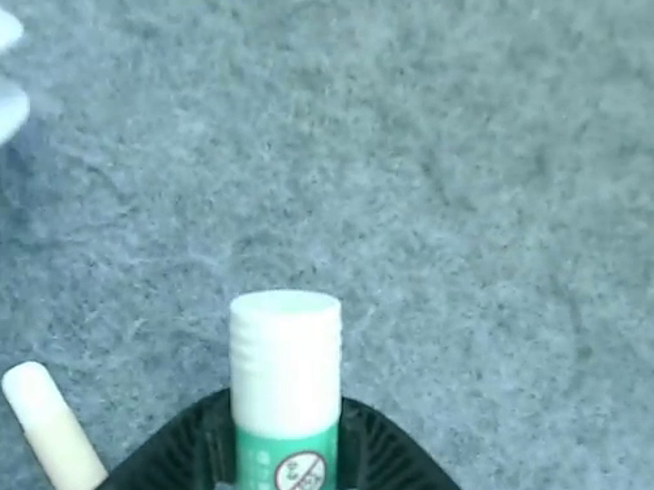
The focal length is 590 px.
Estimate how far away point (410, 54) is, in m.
0.153
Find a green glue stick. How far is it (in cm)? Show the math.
Position in the image: (285, 356)
Edges: (238, 450), (336, 450)
Apparent span = 336 - 238 = 98 px
Real span ≈ 1.9 cm
Distance = focal length * real span / apparent span = 590 * 1.9 / 98 = 11.4 cm
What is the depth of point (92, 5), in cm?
15.2
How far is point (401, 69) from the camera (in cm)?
15.3
